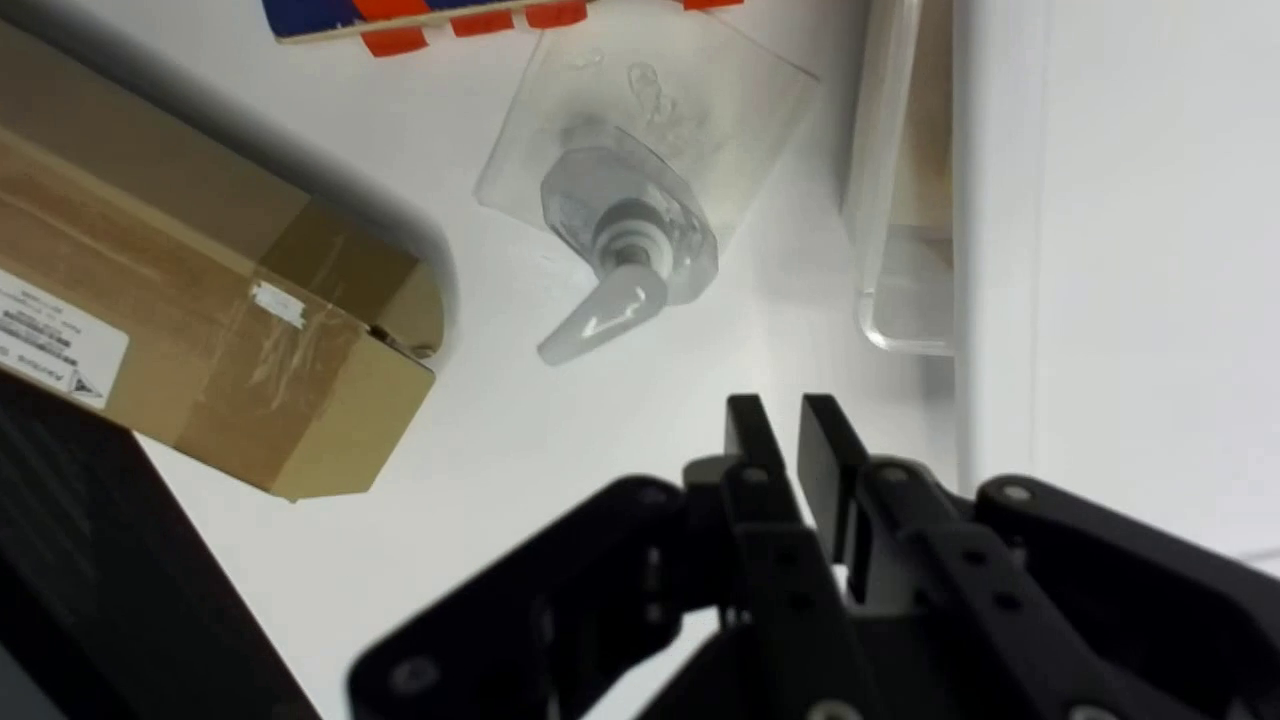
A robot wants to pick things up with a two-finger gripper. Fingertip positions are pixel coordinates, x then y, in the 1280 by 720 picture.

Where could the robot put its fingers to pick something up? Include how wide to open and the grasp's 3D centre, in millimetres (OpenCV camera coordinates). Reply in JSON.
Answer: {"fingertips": [[564, 232], [632, 337]], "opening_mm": 40, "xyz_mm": [-14, -24, 230]}

